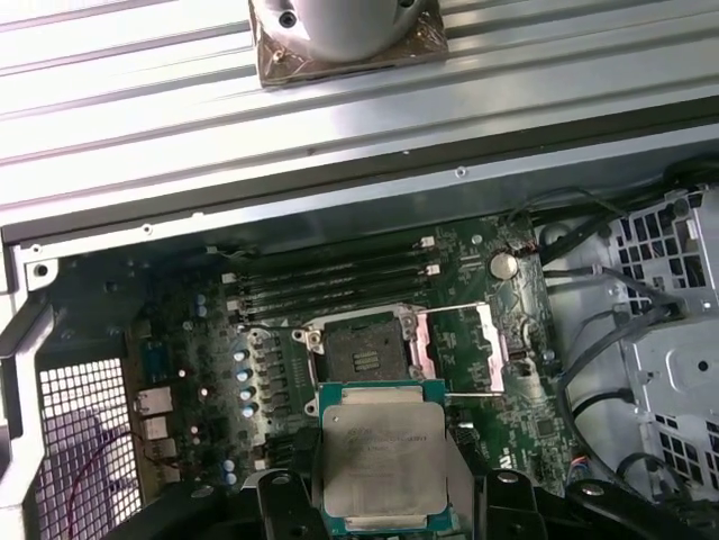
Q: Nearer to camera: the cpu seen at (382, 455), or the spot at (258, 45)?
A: the cpu seen at (382, 455)
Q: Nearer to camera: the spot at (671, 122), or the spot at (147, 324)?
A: the spot at (671, 122)
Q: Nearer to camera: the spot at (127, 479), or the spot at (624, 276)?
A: the spot at (127, 479)
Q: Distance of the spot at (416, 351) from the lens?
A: 32.4 centimetres
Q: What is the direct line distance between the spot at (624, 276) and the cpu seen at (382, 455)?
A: 26.9 centimetres
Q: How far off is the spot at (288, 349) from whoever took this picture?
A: 33.4 centimetres
